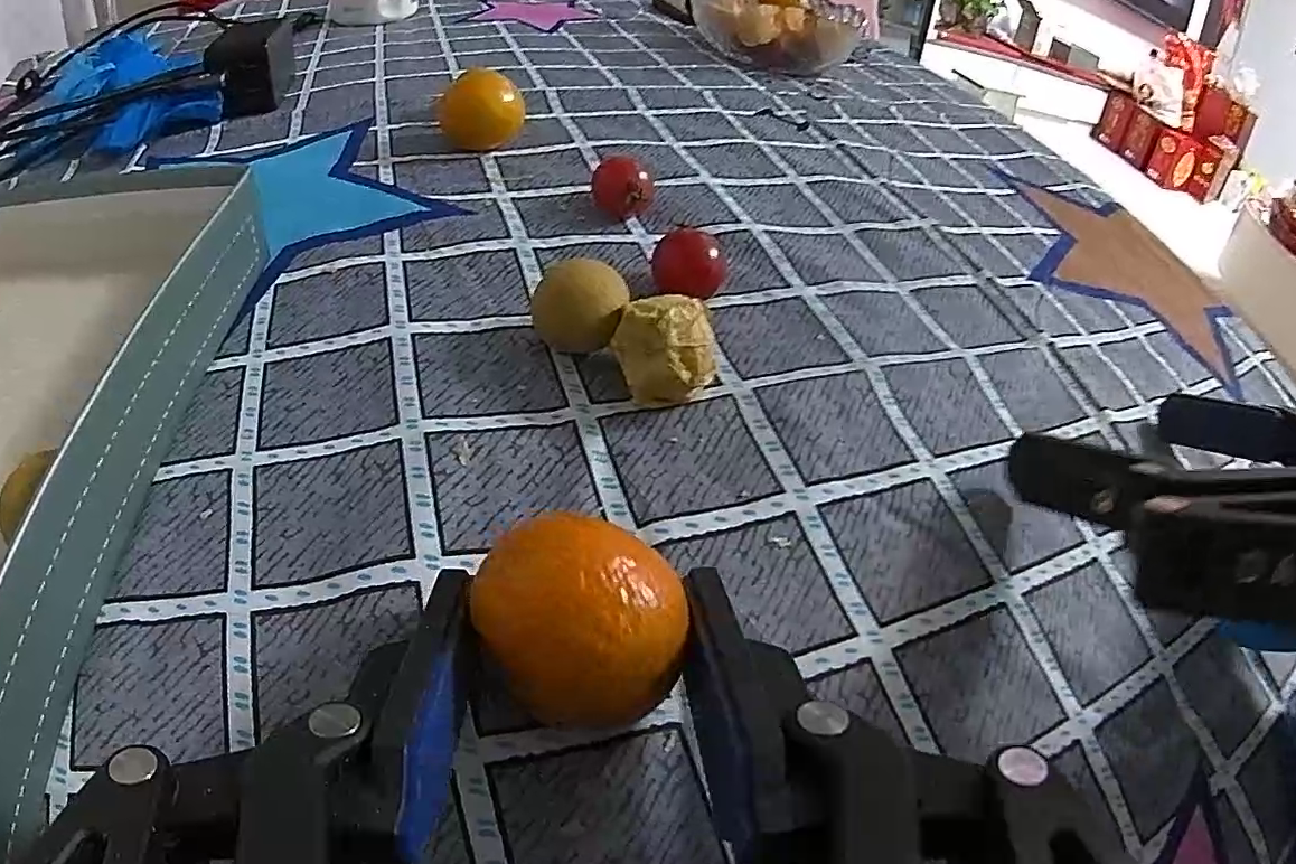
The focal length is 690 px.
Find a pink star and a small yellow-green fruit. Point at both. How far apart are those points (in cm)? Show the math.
Pink star: at (538, 13), depth ≈ 45.9 cm
Small yellow-green fruit: at (576, 307), depth ≈ 17.3 cm
Offset in the image plane ≈ 28.0 cm
Depth offset = 45.9 − 17.3 = 28.6 cm
Distance = √(offset in the image plane² + depth offset²) = √(28.0² + 28.6²) = 40.0 cm
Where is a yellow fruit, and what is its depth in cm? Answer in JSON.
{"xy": [477, 110], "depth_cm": 25.8}
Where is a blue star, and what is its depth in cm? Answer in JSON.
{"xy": [309, 196], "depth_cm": 24.0}
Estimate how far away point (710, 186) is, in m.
0.262
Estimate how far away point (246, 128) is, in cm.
29.0
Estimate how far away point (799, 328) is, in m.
0.202
